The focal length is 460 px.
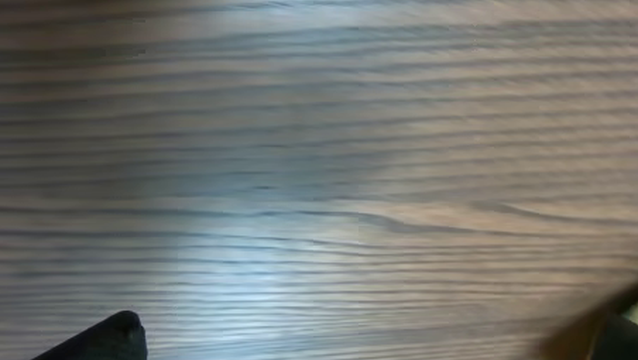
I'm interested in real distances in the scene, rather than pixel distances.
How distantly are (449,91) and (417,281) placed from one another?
0.093 m

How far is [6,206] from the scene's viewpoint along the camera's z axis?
0.164 meters

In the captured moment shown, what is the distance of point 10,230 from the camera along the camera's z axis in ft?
0.551

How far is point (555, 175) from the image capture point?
0.204 metres

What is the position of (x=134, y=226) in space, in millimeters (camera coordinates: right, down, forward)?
(-68, 17, 176)

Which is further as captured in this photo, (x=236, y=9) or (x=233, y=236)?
(x=233, y=236)

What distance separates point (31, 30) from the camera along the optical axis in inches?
5.60

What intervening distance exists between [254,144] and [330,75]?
0.123 ft

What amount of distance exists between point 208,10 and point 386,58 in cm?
6.2

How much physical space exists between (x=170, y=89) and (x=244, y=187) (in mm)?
44

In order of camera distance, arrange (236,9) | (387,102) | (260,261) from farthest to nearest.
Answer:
(260,261) → (387,102) → (236,9)

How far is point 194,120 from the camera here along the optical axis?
0.163 m

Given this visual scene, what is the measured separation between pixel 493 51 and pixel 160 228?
144mm

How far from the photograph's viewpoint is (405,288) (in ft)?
0.710

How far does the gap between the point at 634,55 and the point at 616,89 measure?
15mm

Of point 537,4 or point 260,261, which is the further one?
point 260,261

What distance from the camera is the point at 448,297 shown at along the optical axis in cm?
22.5

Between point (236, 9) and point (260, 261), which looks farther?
point (260, 261)

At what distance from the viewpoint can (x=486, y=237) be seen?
21.2 cm

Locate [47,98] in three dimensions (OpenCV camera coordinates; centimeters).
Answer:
(-8.5, -2.6, 15.1)

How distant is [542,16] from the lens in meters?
0.168

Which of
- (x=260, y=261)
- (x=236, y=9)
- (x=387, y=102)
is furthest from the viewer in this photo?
(x=260, y=261)

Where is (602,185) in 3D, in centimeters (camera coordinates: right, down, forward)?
(13.9, 0.3, 21.3)
